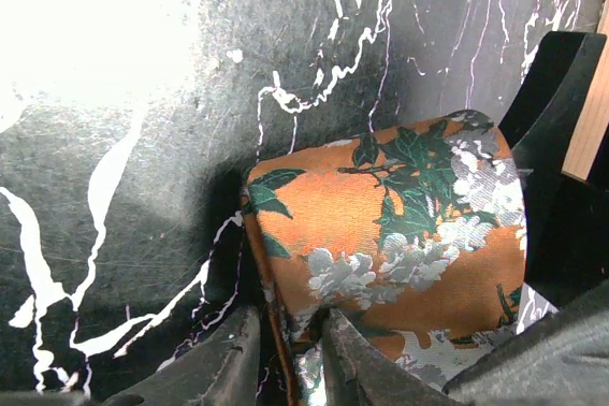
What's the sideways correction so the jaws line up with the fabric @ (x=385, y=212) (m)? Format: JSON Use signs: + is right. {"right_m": 0.026}
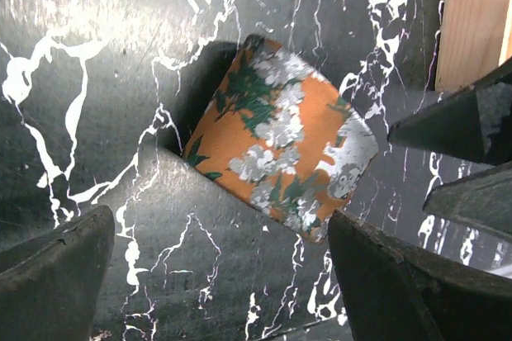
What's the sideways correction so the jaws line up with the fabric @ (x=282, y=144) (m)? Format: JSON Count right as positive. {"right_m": 0.029}
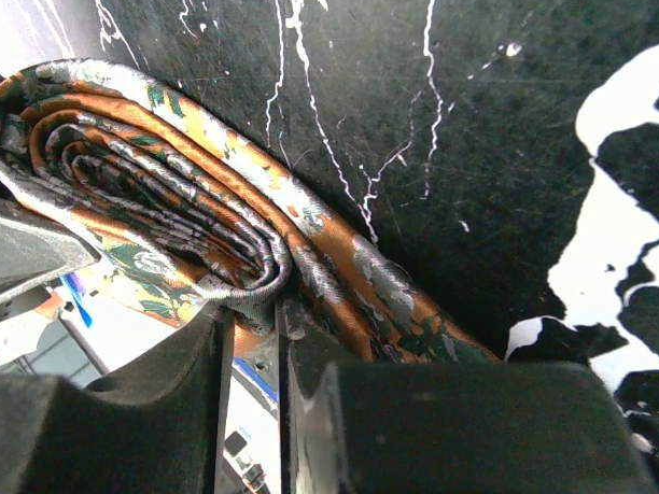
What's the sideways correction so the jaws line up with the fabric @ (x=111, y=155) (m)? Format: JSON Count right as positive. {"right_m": -0.045}
